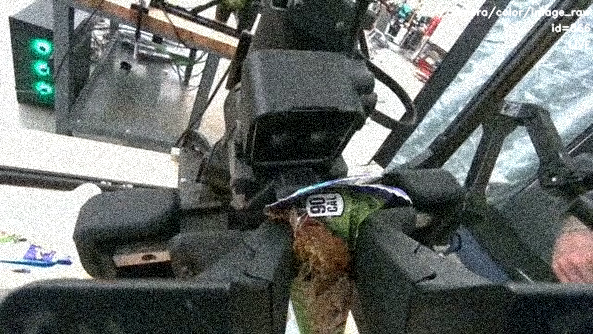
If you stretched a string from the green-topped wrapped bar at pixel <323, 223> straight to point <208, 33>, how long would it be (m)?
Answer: That's roughly 1.41 m.
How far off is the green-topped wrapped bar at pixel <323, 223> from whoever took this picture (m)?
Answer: 0.08 m from the camera.
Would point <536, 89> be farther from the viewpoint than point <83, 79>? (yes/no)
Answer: Yes.
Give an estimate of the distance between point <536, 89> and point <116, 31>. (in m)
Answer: About 2.92 m apart.
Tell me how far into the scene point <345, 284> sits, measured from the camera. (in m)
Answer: 0.09 m or so.
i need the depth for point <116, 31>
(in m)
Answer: It's about 2.16 m away.
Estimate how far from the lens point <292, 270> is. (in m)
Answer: Maybe 0.09 m.
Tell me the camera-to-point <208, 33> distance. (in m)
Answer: Maybe 1.29 m.
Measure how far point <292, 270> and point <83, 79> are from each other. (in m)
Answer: It's about 1.97 m.
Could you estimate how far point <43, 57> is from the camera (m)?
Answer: It's 1.47 m away.
